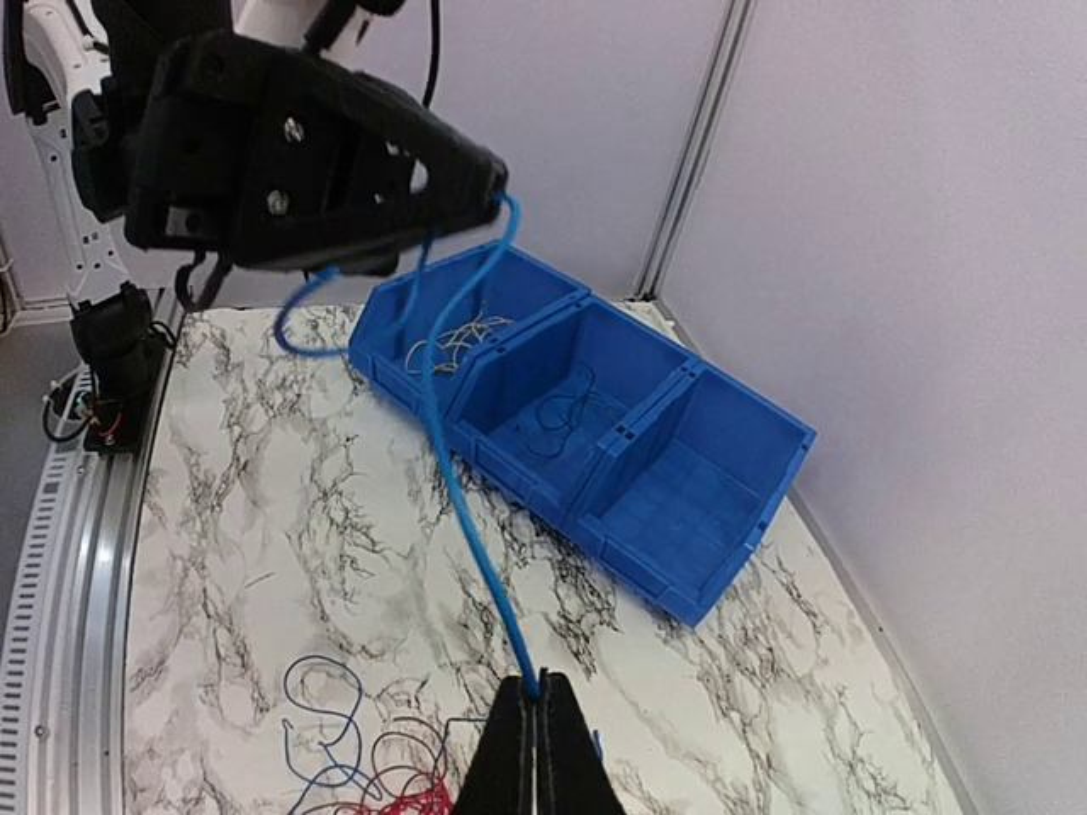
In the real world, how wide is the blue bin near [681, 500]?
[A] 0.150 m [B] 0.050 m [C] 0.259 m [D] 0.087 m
[A]
